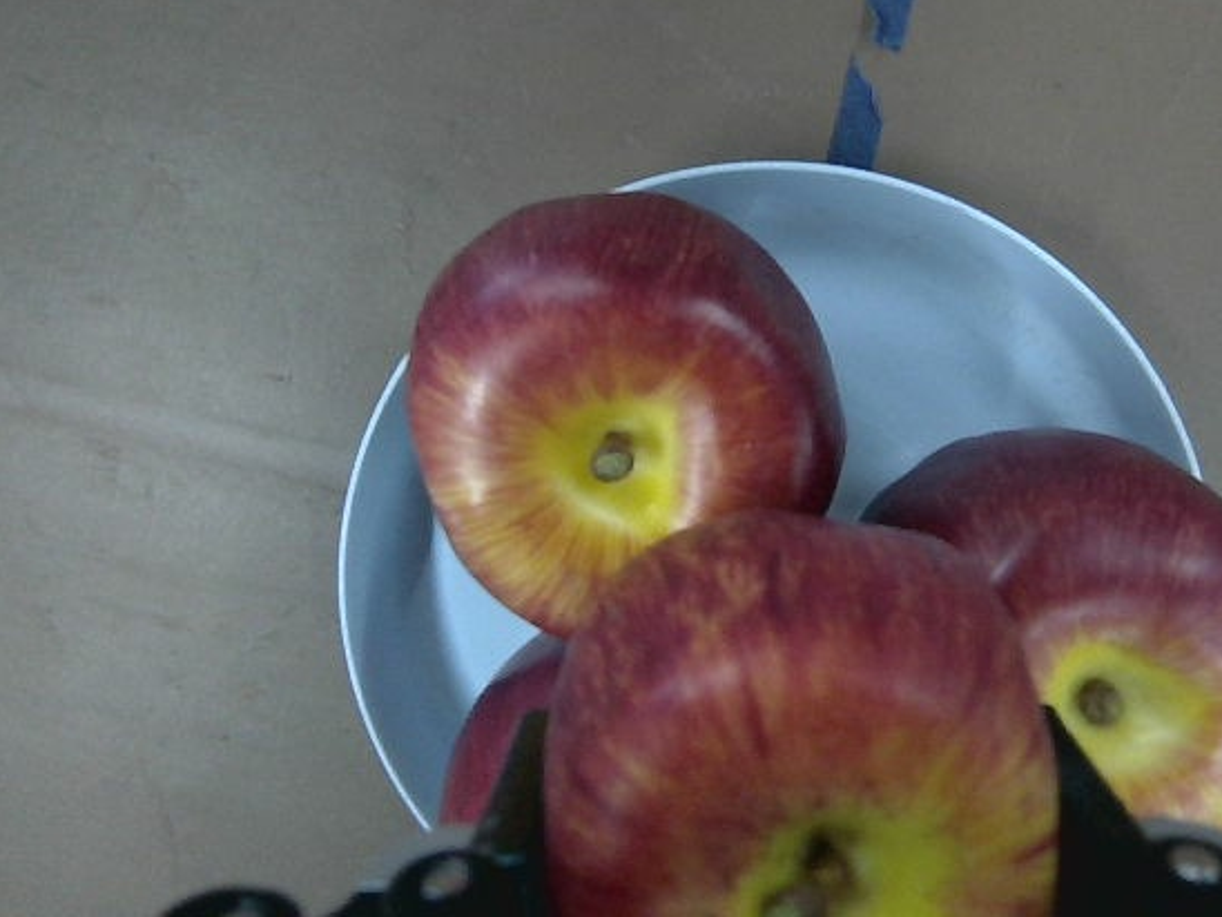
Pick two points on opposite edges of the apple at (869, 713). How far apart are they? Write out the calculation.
Actual size ≈ 5.8 cm
Endpoints: (551, 713), (1042, 713)
Size in the image = 1042 - 551 = 491 px
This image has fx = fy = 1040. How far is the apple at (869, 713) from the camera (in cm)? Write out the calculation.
Depth = focal length · actual size / size in the image = 1040 · 5.8 / 491 = 12.3 cm
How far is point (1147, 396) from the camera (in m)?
0.20
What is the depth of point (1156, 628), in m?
0.16
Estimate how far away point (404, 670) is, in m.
0.23
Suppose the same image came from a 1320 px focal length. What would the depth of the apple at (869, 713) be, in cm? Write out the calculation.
Depth = focal length · actual size / size in the image = 1320 · 5.8 / 491 = 15.6 cm
